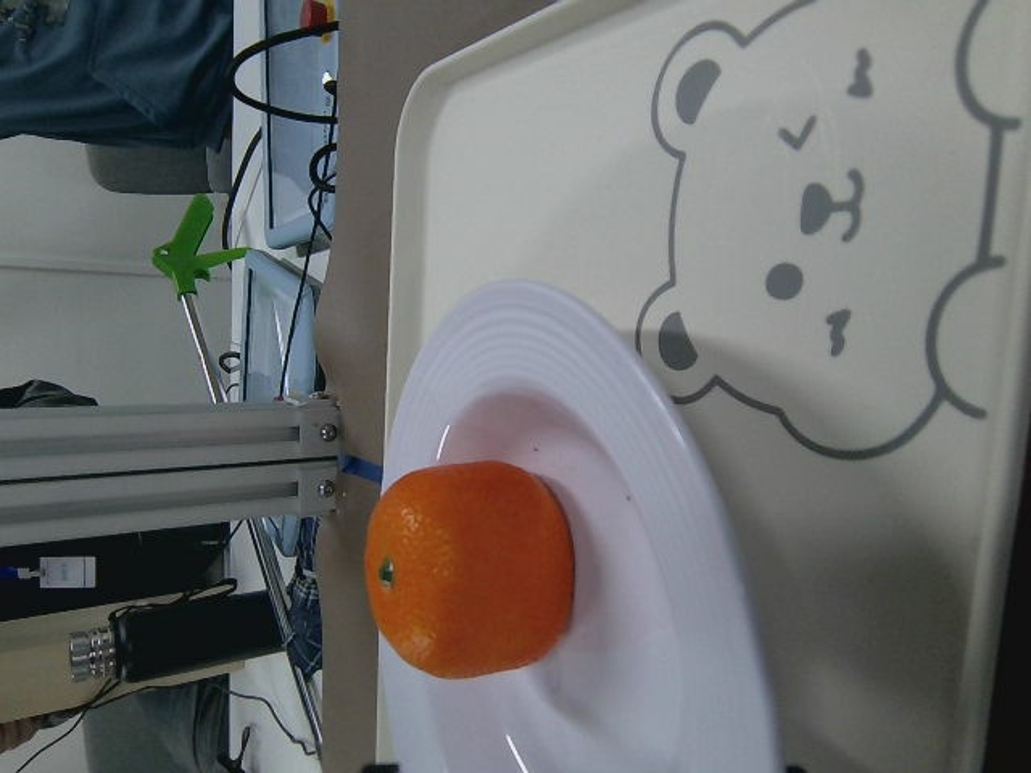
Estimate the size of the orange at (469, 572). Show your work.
Physical span ≈ 6.3 cm
Endpoints: (458, 463), (481, 673)
Span in the image = √((481 - 458)² + (673 - 463)²) = 211 px
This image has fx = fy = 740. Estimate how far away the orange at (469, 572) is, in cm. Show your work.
Depth = focal length × physical span / span in the image = 740 × 6.3 / 211 = 22.1 cm
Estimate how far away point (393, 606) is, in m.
0.22
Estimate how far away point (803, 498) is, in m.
0.18
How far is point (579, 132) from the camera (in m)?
0.25
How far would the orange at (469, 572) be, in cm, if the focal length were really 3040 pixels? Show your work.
Depth = focal length × physical span / span in the image = 3040 × 6.3 / 211 = 90.8 cm
